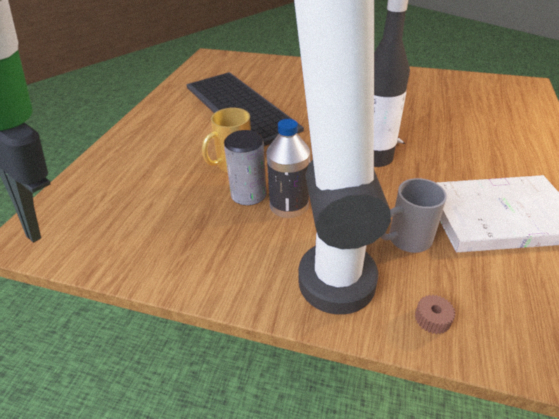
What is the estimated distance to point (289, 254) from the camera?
658 mm

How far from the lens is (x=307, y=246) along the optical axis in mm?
670

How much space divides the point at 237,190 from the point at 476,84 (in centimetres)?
74.3

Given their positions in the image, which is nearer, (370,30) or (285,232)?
(370,30)

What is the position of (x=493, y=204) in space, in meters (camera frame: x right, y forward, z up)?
(0.359, 0.694, 0.008)

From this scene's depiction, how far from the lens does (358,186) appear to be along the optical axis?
448 millimetres

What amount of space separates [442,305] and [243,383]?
0.761m

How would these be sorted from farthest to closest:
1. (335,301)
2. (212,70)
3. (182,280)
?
1. (212,70)
2. (182,280)
3. (335,301)

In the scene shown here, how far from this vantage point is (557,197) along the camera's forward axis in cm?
70.3

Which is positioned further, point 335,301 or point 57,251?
point 57,251

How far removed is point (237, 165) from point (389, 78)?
296mm

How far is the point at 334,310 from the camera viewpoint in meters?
0.563

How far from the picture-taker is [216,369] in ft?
3.871

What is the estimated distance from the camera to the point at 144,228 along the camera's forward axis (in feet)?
2.340

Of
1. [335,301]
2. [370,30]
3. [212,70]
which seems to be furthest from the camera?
[212,70]

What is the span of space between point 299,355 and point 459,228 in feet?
2.340

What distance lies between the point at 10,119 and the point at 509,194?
72.4 centimetres

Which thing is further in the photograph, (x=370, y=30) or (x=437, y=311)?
(x=437, y=311)

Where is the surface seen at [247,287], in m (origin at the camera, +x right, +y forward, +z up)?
(-0.047, 0.613, -0.115)

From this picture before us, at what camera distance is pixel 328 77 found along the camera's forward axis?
0.366 metres

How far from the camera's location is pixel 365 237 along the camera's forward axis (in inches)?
19.01

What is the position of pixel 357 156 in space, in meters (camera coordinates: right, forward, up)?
(0.080, 0.423, 0.054)

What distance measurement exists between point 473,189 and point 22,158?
671 millimetres
